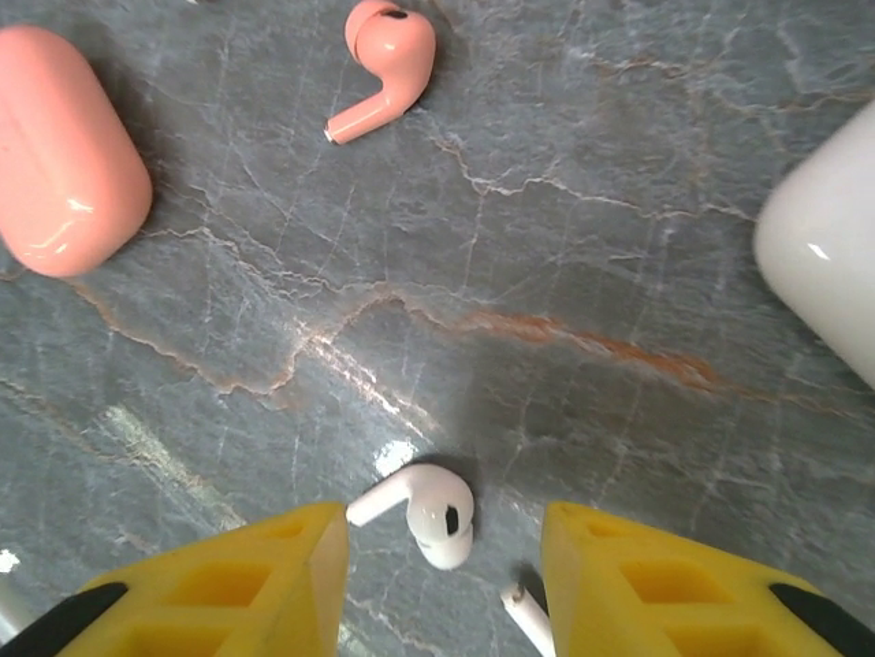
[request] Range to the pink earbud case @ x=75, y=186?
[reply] Looks like 13.0 centimetres.
